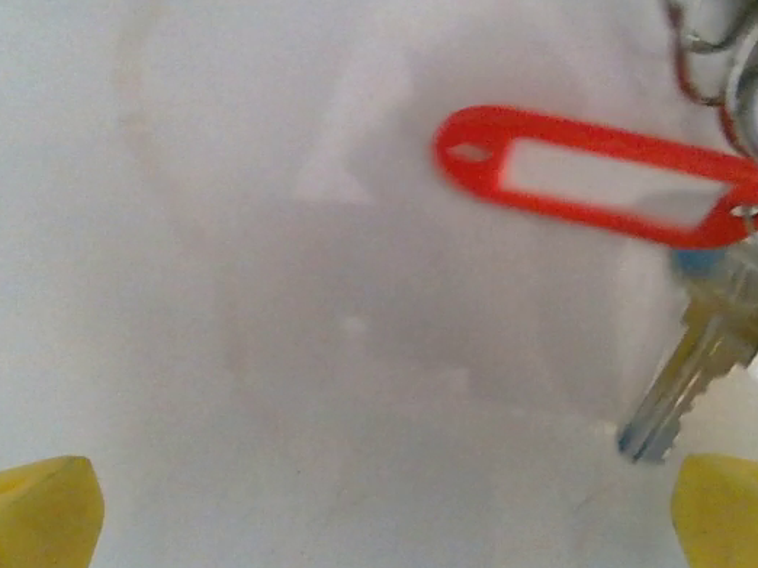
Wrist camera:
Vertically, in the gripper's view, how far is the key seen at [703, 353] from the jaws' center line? 2 cm up
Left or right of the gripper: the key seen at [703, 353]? Right
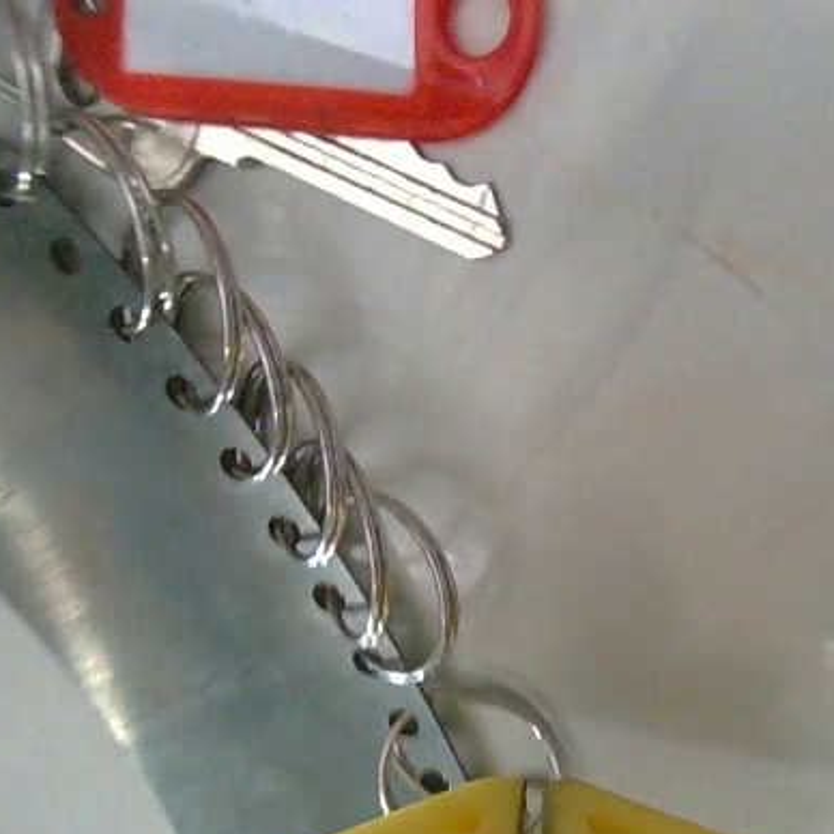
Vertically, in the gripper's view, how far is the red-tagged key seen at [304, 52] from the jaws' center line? 8 cm up
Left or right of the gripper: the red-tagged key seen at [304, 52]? Left
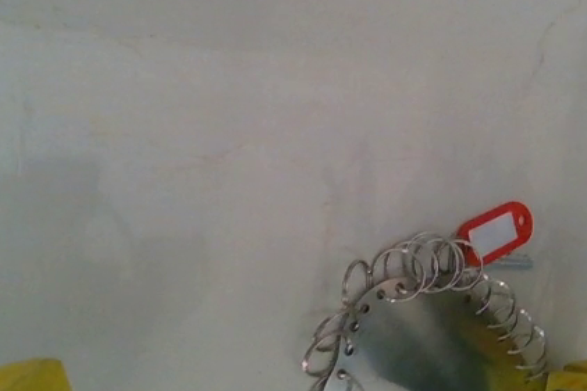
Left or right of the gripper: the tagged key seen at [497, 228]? Right
